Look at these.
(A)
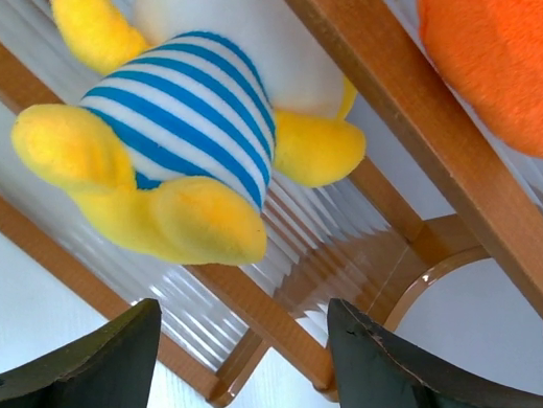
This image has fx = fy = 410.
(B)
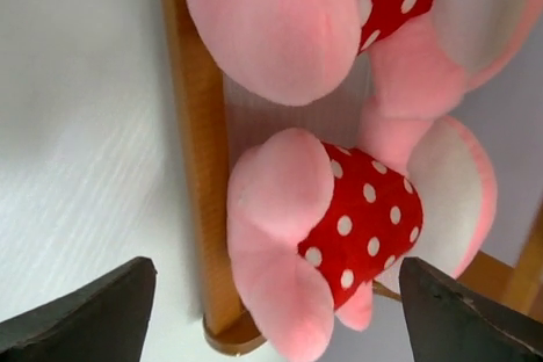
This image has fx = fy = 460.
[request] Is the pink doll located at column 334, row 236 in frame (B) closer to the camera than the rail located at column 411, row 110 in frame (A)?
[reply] No.
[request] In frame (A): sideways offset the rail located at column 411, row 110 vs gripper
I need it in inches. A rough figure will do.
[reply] 2 right
